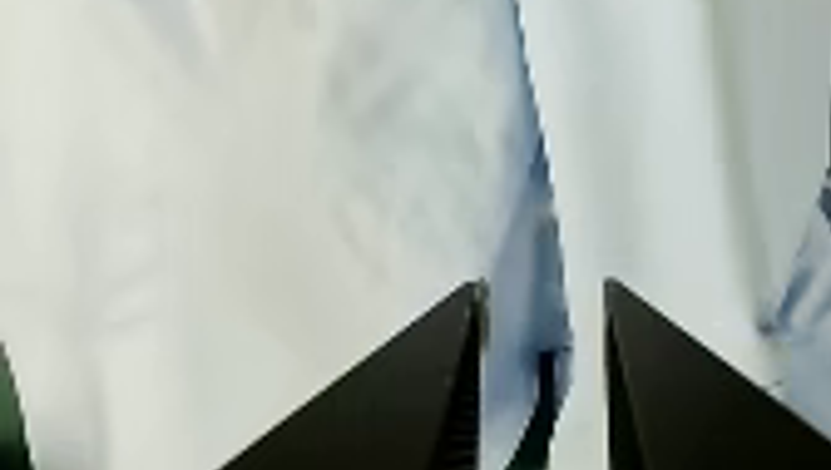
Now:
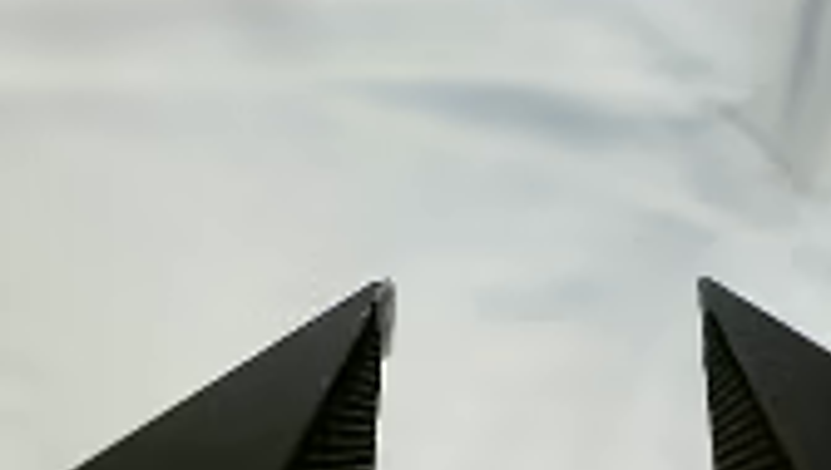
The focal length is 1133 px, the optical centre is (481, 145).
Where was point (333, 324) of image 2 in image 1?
on the gripper
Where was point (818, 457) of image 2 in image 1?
on the gripper
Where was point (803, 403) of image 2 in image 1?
on the gripper
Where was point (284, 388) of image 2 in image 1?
on the gripper
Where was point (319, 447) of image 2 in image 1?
on the gripper
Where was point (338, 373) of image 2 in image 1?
on the gripper
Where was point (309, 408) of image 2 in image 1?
on the gripper
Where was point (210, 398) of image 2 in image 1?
on the gripper
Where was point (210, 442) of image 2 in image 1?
on the gripper
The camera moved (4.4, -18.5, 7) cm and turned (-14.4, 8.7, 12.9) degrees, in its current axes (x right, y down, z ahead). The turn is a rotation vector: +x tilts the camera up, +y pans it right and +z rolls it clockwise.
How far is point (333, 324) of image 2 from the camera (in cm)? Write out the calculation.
Same point in image 1: it moves with the camera, so can't triangulate
Estimated depth ~ 15.0 cm
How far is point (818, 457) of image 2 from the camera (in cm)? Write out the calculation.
Same point in image 1: it moves with the camera, so can't triangulate
Estimated depth ~ 12.9 cm
